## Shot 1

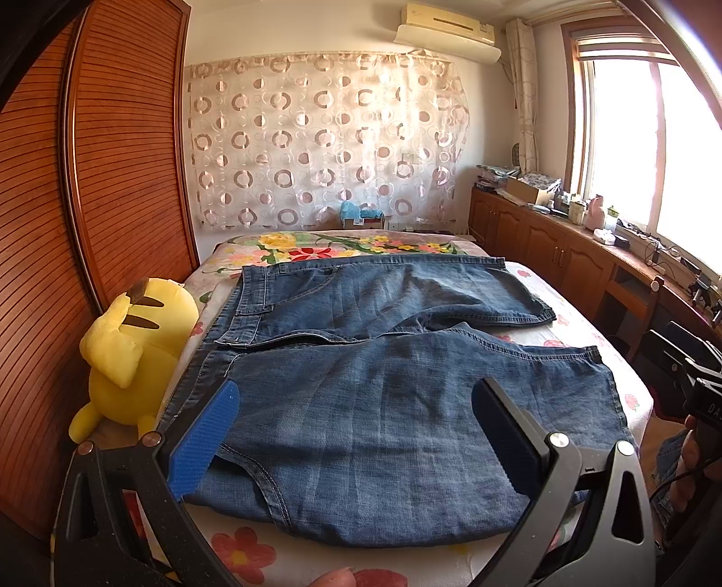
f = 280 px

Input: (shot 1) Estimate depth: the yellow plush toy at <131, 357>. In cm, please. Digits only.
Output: 38.7
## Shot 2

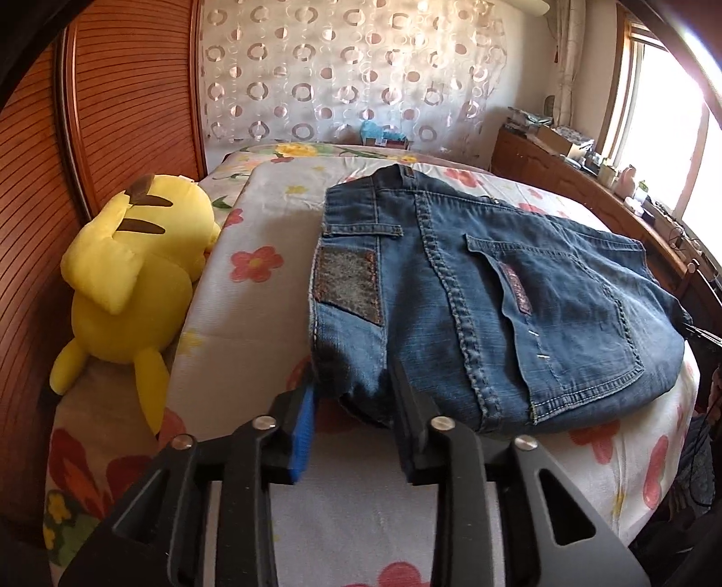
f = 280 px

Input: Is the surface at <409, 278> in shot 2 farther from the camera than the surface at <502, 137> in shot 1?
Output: No
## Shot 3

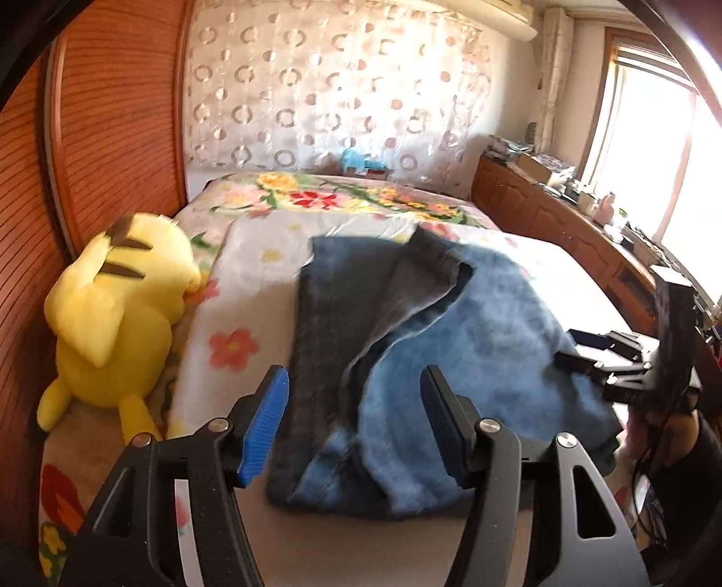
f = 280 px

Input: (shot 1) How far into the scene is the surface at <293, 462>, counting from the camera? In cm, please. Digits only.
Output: 19.1
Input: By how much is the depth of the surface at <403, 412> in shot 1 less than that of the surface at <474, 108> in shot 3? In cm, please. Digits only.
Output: 135.3
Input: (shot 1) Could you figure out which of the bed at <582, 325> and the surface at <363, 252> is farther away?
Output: surface at <363, 252>
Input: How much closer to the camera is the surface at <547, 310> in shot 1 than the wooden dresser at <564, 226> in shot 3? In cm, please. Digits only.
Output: 83.7
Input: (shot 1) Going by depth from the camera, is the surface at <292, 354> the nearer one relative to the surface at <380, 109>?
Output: Yes
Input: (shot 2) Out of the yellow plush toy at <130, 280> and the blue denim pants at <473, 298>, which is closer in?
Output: blue denim pants
